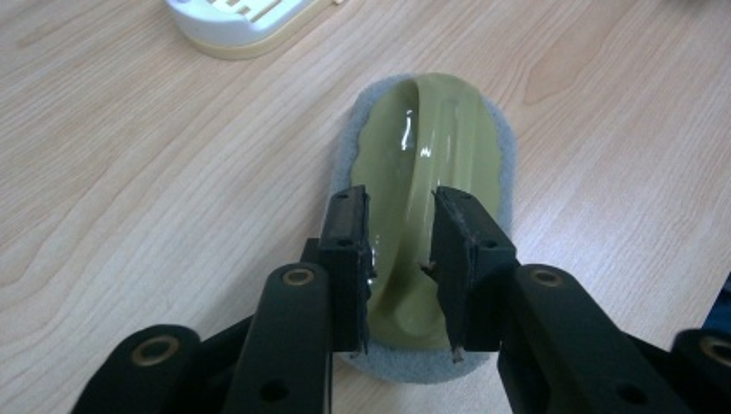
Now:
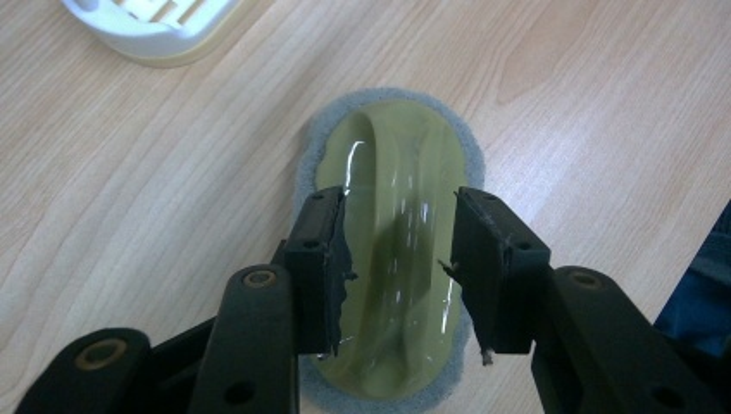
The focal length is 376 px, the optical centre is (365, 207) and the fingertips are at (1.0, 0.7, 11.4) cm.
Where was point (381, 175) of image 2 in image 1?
[422, 134]
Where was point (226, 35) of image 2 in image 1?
[287, 38]
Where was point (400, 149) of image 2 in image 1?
[441, 107]
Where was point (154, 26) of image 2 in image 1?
[232, 15]
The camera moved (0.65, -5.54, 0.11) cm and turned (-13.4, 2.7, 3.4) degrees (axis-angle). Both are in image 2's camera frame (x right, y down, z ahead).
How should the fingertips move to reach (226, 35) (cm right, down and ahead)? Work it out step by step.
In image 1: (287, 38)
Lens distortion: small
With the camera's turn undone = (287, 38) rotated by (13.4, -2.7, -3.4) degrees = (240, -79)
Disparity in y = -79 − 35 = -114 px
Pixels from centre = -79 − 207 = -286 px
Depth = (focal length × move down − pixels from centre × move ahead) / disparity = (376 × (-5.54) − (-286) × 0.11) / (-114) = (-2083.04 − (-31.46)) / (-114) = -2051.58 / (-114) = 18.0 cm
Right of the camera = (x − centre x) × depth / focal length = (226 − 365) × 18.0 / 376 = -6.7 cm
Down from the camera = (y − centre y) × depth / focal length = (35 − 207) × 18.0 / 376 = -8.2 cm
From the fingertips = (right, down, depth) − fingertips = (-6.7, -8.2, 18.0) − (1.0, 0.7, 11.4) = (-7.7, -8.9, 6.6) cm
If I closed now, would that point be between the fingertips? no
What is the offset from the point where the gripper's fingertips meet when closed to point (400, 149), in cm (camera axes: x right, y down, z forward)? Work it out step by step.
In image 1: (441, 107)
Lens distortion: small
With the camera's turn undone = (441, 107) rotated by (13.4, -2.7, -3.4) degrees = (420, 2)
Disparity in y = 2 − 149 = -147 px
Pixels from centre = 2 − 207 = -205 px
Depth = (focal length × move down − pixels from centre × move ahead) / disparity = (376 × (-5.54) − (-205) × 0.11) / (-147) = (-2083.04 − (-22.55)) / (-147) = -2060.49 / (-147) = 14.0 cm
Right of the camera = (x − centre x) × depth / focal length = (400 − 365) × 14.0 / 376 = 1.3 cm
Down from the camera = (y − centre y) × depth / focal length = (149 − 207) × 14.0 / 376 = -2.2 cm
From the fingertips = (right, down, depth) − fingertips = (1.3, -2.2, 14.0) − (1.0, 0.7, 11.4) = (0.3, -2.9, 2.6) cm
If I closed now, would that point be between the fingertips? no
